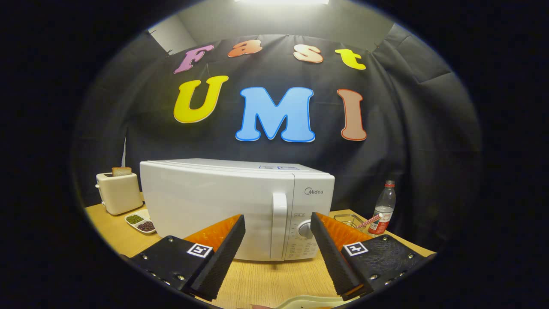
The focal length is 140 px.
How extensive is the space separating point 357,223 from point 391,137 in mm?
534

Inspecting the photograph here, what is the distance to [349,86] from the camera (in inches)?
22.68

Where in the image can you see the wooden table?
[265,279]

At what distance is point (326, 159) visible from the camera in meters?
0.565

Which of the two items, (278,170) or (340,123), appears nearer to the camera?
(278,170)

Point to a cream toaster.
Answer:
(119, 192)

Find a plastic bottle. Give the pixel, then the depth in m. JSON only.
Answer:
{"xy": [383, 208], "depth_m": 0.275}

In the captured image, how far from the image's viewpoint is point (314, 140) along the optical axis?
1.867ft

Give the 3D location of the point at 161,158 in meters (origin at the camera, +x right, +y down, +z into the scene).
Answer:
(-0.621, -0.009, 0.551)

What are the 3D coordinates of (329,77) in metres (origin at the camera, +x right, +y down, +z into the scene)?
(0.265, -0.495, 0.580)

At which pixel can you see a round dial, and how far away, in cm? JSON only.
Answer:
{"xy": [304, 228], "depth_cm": 21.5}

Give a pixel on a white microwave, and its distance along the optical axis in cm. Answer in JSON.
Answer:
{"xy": [223, 201], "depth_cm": 19.8}

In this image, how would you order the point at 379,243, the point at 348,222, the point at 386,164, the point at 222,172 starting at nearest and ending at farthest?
the point at 379,243 < the point at 222,172 < the point at 348,222 < the point at 386,164

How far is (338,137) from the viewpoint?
0.568m

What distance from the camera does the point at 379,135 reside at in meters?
0.556

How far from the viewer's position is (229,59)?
0.591 metres

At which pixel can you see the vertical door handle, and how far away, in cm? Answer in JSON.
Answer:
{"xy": [279, 225], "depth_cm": 19.2}

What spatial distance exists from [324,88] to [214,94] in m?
0.543

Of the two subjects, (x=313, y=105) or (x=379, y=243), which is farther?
(x=313, y=105)

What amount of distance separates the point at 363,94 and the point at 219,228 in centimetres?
83.6

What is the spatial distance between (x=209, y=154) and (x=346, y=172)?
0.606 meters

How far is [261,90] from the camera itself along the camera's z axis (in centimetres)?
57.6

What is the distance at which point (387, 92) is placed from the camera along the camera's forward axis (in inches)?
21.59
